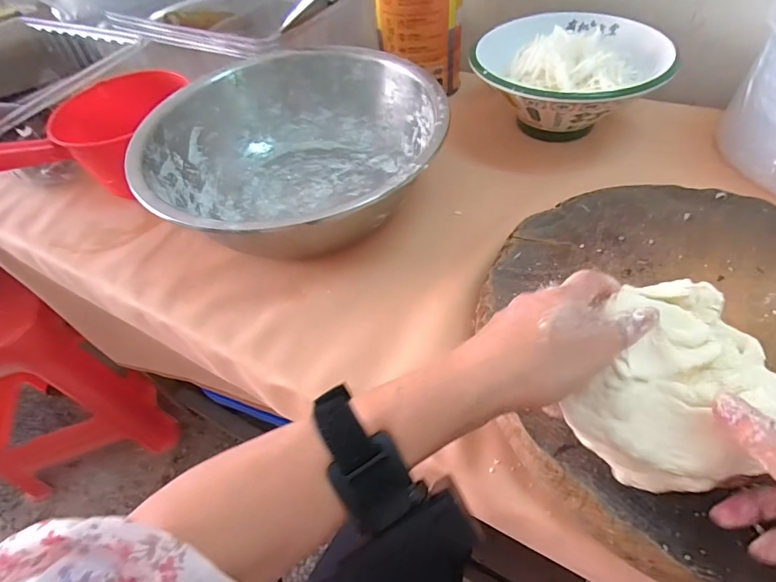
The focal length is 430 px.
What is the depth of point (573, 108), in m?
0.51
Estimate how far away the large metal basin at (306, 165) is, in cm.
51.2
